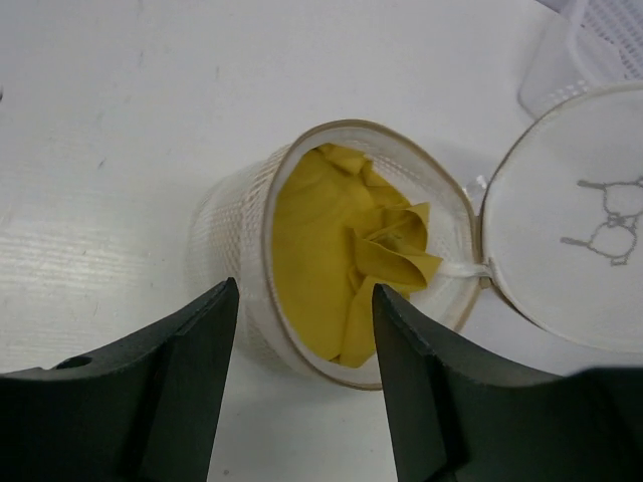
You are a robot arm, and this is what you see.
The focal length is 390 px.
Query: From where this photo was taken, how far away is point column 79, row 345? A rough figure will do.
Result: 0.27 m
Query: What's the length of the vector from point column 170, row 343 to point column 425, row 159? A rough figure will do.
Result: 0.22 m
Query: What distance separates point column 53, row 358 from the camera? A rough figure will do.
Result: 0.26 m
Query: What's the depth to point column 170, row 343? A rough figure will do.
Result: 0.09 m
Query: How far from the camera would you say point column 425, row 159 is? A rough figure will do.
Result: 0.27 m
